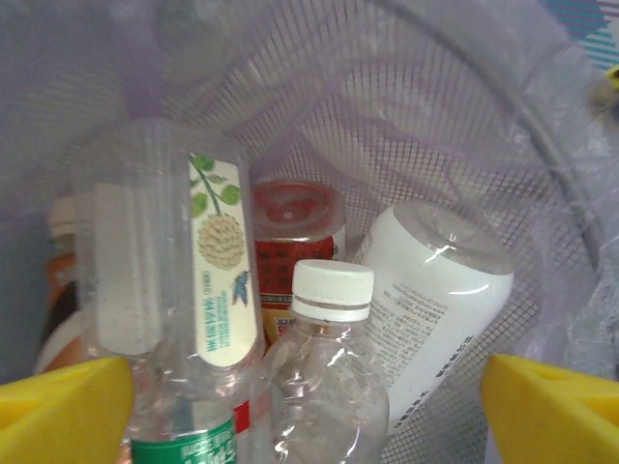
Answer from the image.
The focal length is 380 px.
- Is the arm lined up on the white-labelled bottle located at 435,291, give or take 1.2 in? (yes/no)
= no
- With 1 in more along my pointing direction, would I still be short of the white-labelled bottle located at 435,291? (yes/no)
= yes
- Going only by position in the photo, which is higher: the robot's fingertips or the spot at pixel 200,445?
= the robot's fingertips
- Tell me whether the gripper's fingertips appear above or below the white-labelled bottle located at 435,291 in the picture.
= below
